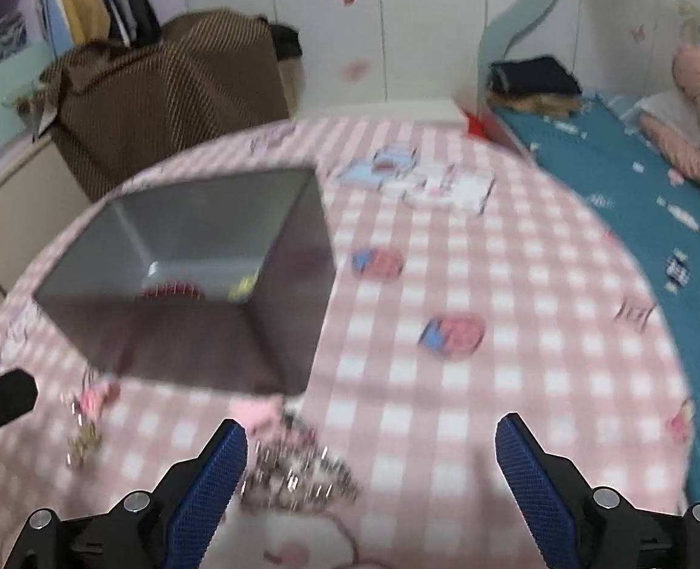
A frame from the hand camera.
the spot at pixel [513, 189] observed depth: 27.0 centimeters
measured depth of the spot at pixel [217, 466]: 8.6 centimeters
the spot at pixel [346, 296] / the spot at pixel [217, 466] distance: 13.4 centimeters
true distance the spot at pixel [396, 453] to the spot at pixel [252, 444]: 6.4 centimeters
